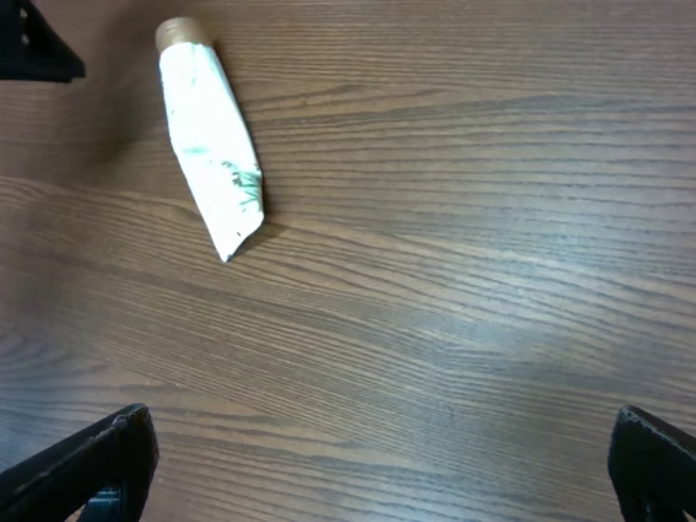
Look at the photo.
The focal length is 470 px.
Query: Which object, the surface at 253,444 or the surface at 142,480, has more distance to the camera?
Result: I think the surface at 253,444.
Query: Which object, the surface at 152,340 or the surface at 505,206, has more distance to the camera?
Result: I think the surface at 152,340.
Query: Which object, the surface at 329,387 or the surface at 564,374, has more distance to the camera?
Result: I think the surface at 329,387.
Query: Is the surface at 632,48 at less than 50 centimeters from the camera?
Result: yes
